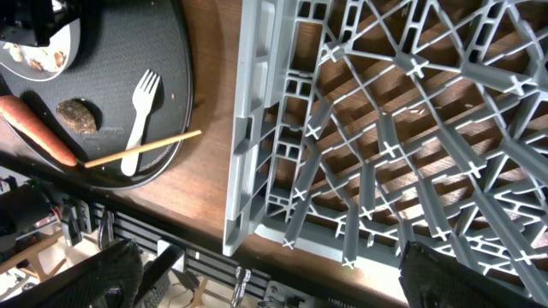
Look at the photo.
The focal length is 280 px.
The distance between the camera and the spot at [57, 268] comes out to 185.1 centimetres.
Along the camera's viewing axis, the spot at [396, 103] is 25.3 centimetres out.
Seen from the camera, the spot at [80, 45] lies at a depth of 34.5 centimetres.
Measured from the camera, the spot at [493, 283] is 6.4 centimetres away.
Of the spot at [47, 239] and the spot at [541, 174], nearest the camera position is the spot at [541, 174].
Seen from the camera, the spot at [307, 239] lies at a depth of 30.6 centimetres.
